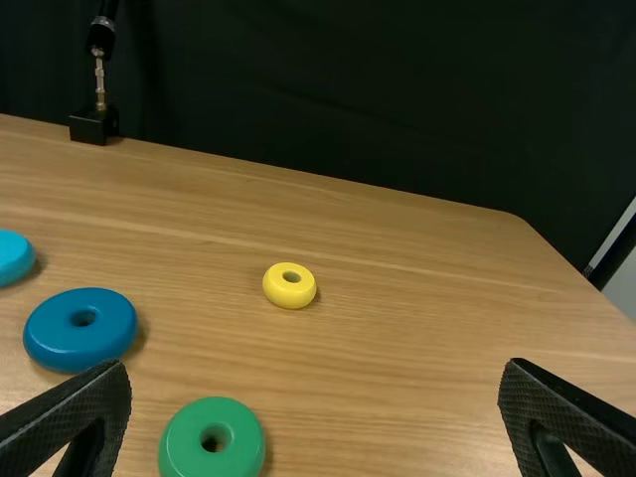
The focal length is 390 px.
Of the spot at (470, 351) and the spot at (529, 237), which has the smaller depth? the spot at (470, 351)
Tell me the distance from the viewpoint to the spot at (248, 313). 327 mm
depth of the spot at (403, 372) 311 mm
